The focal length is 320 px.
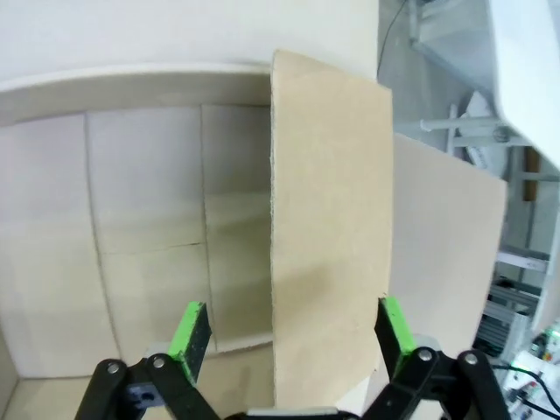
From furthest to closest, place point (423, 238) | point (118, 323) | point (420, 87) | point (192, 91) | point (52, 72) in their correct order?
point (420, 87) → point (423, 238) → point (118, 323) → point (192, 91) → point (52, 72)

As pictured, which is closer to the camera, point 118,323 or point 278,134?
point 278,134

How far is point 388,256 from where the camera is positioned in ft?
0.759

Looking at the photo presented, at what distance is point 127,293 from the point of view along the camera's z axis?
0.259m

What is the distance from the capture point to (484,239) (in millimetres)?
484

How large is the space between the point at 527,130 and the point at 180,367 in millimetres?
797

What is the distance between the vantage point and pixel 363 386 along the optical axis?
10.24 inches

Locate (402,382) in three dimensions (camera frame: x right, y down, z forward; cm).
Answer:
(3.6, 4.9, 8.0)

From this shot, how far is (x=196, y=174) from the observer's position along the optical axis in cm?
27.2

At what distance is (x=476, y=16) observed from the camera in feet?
3.474

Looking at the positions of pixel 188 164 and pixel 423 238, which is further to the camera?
pixel 423 238

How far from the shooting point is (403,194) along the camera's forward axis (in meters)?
0.379

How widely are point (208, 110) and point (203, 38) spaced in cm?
11.2

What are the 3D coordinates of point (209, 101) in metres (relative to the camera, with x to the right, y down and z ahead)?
(-0.060, -0.099, 0.251)

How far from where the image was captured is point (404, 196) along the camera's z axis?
0.381 m

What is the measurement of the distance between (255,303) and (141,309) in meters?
0.115

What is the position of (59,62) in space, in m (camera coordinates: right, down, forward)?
(-0.124, -0.087, 0.131)

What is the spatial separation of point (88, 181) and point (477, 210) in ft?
1.787

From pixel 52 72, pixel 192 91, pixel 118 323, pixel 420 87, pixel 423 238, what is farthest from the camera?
pixel 420 87

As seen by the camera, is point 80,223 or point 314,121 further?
point 80,223

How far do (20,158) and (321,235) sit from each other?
0.835ft

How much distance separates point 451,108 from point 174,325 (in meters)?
1.806

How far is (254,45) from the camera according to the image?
0.559 ft
